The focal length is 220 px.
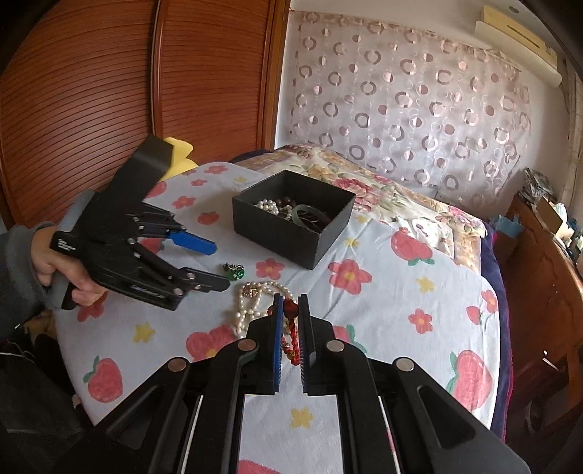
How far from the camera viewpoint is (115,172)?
25.96 inches

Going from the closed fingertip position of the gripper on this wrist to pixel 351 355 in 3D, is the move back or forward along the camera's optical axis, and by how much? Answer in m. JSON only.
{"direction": "back", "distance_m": 0.058}

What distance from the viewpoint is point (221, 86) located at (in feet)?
2.852

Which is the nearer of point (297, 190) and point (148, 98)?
point (297, 190)

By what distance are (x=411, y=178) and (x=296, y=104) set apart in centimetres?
133.4

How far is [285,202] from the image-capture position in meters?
0.359

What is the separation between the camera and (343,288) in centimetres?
25.3

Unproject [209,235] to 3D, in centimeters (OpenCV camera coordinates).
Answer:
(-11.5, -1.5, 30.3)

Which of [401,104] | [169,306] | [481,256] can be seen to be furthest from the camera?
[401,104]

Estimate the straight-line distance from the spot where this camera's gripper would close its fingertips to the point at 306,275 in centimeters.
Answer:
13.7

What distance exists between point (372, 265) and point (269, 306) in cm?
15.0

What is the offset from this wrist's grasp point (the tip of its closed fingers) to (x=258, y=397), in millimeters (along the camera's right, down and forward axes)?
(-28, 89, 24)

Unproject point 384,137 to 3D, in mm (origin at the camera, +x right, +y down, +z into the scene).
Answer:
(835, -963, 1706)

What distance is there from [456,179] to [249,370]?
2.141m

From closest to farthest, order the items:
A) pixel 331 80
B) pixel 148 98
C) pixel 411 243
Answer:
pixel 411 243, pixel 148 98, pixel 331 80

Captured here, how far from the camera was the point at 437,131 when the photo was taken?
1402mm

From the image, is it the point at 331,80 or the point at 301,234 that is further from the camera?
the point at 331,80

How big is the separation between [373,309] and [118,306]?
0.959 ft

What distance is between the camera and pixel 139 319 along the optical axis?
18.9 cm

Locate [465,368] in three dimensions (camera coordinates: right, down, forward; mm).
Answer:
(200, 140, 168)

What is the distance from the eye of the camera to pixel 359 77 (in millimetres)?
1494

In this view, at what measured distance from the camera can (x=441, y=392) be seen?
0.047 meters

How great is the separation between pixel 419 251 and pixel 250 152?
1.222 meters

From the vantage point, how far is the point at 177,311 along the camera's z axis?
0.676ft

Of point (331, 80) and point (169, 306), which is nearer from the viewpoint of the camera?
point (169, 306)

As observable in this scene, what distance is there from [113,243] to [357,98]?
2120 millimetres

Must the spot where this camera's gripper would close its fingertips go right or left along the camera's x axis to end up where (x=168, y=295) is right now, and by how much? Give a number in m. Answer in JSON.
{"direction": "left", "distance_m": 0.095}
